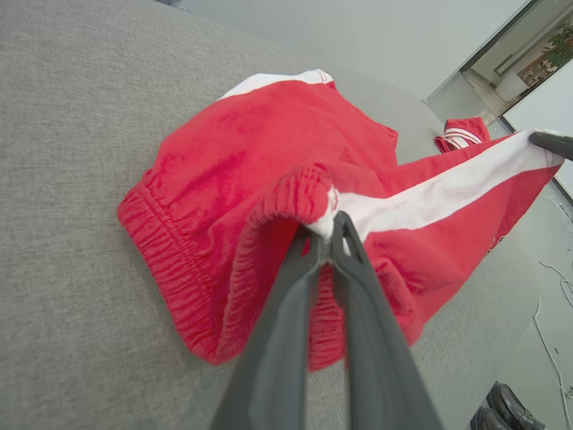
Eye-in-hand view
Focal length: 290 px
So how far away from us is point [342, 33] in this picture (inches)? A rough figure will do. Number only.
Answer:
29
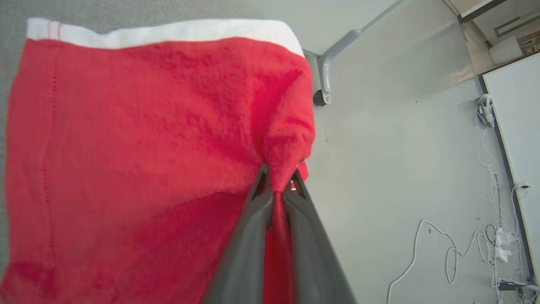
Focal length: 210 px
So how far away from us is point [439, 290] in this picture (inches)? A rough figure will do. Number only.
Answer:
44
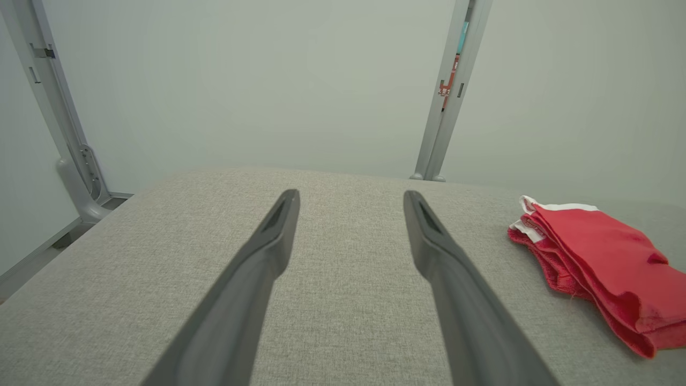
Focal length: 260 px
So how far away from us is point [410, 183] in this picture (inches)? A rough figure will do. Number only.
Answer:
18
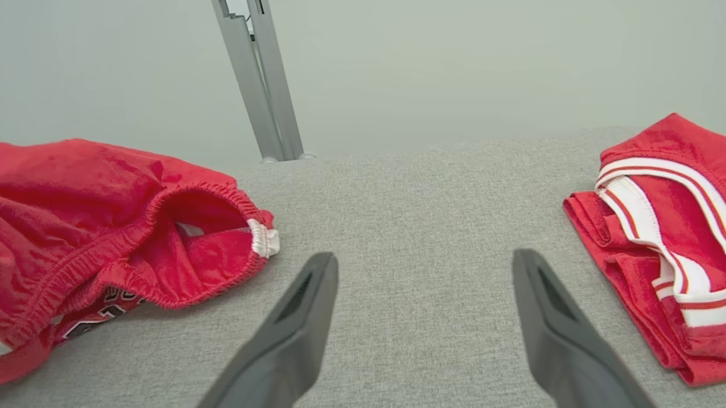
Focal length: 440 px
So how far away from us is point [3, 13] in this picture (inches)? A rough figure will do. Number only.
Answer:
27
